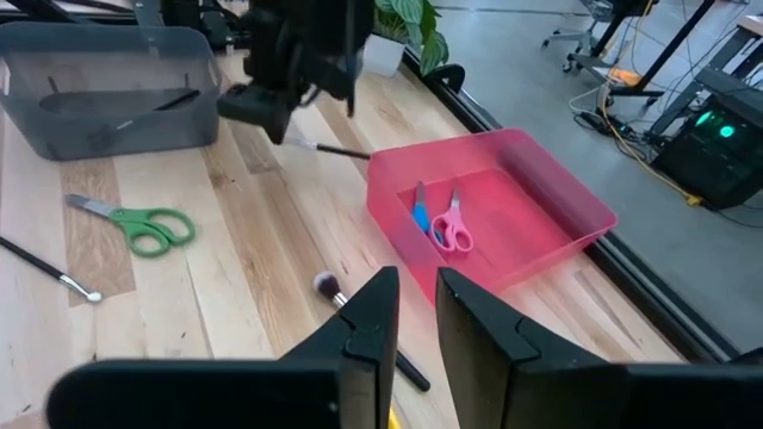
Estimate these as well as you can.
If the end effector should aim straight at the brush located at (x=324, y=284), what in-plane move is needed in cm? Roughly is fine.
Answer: left by 6 / down by 13
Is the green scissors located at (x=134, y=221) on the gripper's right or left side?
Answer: left
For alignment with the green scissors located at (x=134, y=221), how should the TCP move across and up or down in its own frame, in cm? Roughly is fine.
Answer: left by 25 / down by 8
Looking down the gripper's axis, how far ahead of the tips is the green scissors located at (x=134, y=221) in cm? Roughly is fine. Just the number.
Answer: 25
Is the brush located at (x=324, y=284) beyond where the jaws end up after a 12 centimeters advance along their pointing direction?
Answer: Yep.
